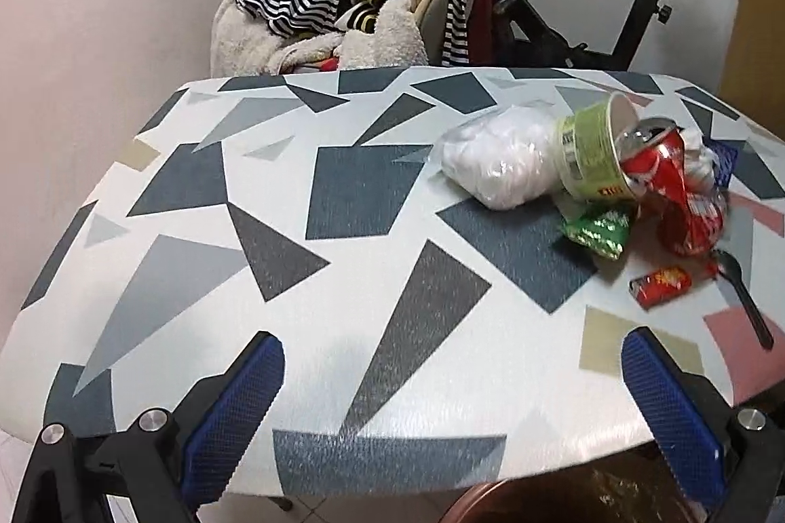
If the green wrapper seen at (596, 233) were picked up and set down at the black plastic spoon seen at (745, 298), which way would it have moved across the image: left or right?
Answer:
right
For the green wrapper seen at (596, 233) to reach the exercise bike seen at (637, 24), which depth direction relative to the camera is needed: farther or closer?
Answer:
farther
Keeping the black plastic spoon seen at (745, 298) where it is, which way must the green paper cup seen at (592, 152) be moved to reach it, right or left?
Answer:
right
On screen, must the green paper cup seen at (592, 152) move down or up to reach the green wrapper seen at (596, 233)?
Answer:
down
